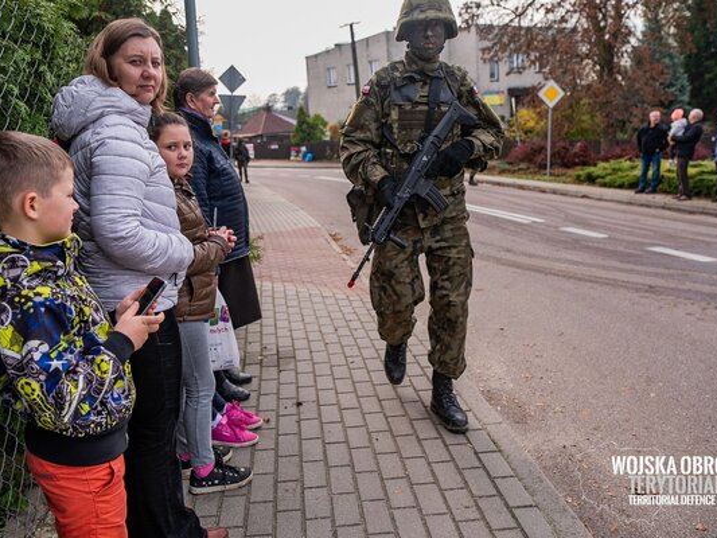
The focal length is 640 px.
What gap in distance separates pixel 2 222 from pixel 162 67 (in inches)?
35.7

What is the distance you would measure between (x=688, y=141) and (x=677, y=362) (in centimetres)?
1054

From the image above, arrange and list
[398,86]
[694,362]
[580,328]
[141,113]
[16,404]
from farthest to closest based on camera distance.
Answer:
[580,328] > [694,362] > [398,86] > [141,113] > [16,404]

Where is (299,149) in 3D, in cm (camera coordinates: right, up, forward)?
(-438, 879, 4716)

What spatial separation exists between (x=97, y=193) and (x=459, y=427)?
238cm

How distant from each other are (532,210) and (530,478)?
11.6m

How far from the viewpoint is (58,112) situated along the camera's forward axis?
2084 millimetres

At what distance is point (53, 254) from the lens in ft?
5.60

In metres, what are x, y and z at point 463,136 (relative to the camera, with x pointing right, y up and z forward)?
(0.62, 0.79, 3.82)

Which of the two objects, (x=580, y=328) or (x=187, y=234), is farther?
(x=580, y=328)

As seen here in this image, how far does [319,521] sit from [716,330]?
4140mm

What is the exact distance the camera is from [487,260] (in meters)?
8.88

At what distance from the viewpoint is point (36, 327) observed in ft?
5.35

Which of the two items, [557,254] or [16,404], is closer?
[16,404]

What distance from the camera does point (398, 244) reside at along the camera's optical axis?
3.67 metres

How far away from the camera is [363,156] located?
3751mm

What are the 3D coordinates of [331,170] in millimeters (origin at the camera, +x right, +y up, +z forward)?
(-1470, 5374, 34783)

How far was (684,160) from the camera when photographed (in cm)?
1397

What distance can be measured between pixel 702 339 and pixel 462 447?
284cm

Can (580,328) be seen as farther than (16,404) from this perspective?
Yes

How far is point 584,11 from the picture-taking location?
902 inches

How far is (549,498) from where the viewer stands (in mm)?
2926

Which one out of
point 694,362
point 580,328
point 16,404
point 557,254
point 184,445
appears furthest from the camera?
point 557,254
